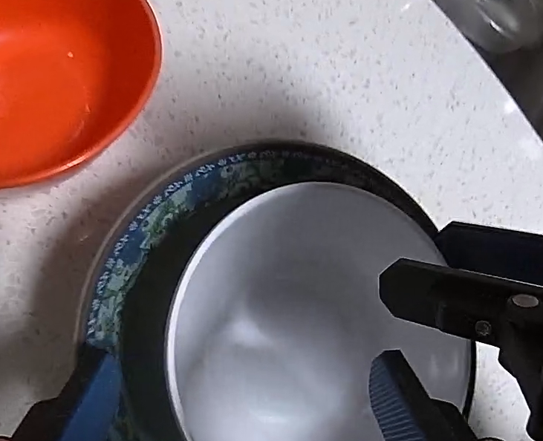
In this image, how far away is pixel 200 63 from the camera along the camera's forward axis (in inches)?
8.87

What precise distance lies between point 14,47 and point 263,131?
13.3 cm

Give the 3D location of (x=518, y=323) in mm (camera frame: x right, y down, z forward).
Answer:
(67, 27, 108)

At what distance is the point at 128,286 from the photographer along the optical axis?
0.14m

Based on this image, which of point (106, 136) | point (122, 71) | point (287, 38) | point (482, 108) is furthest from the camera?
point (482, 108)

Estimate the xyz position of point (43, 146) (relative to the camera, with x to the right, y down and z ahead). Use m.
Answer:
(-0.099, -0.033, 0.179)

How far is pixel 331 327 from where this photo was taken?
0.17m

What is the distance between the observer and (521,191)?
1.012ft

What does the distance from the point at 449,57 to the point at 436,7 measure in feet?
0.19

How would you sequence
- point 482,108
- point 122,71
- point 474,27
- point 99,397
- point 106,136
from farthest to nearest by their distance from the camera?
point 474,27
point 482,108
point 122,71
point 106,136
point 99,397

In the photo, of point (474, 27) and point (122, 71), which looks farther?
point (474, 27)

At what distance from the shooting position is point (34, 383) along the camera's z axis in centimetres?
15.1

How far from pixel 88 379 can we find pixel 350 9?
28.8 centimetres

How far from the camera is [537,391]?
0.09 m

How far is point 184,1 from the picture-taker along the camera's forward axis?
235mm

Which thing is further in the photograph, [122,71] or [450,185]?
[450,185]

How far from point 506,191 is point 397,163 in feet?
0.34

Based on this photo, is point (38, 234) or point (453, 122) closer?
point (38, 234)

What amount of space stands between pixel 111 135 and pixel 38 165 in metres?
0.05

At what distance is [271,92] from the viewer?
9.35 inches

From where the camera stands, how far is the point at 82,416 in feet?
0.28

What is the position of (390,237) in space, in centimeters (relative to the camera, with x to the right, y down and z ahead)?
(4.3, 0.6, 16.0)

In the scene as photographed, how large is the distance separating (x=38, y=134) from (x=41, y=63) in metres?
0.04
